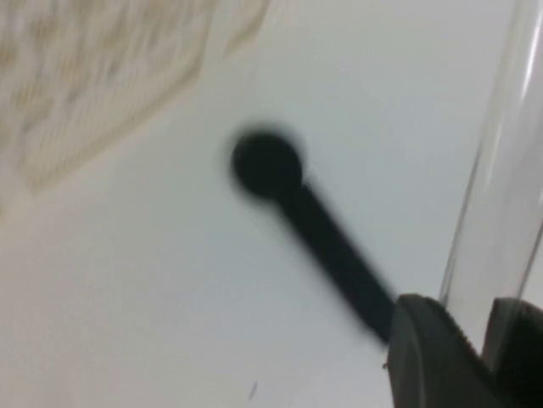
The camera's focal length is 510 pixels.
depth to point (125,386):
23.8 cm
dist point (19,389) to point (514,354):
20.9 cm
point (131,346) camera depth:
24.3 cm
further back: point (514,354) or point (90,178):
Point (90,178)
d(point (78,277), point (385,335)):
15.3 cm
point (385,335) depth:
26.0 cm
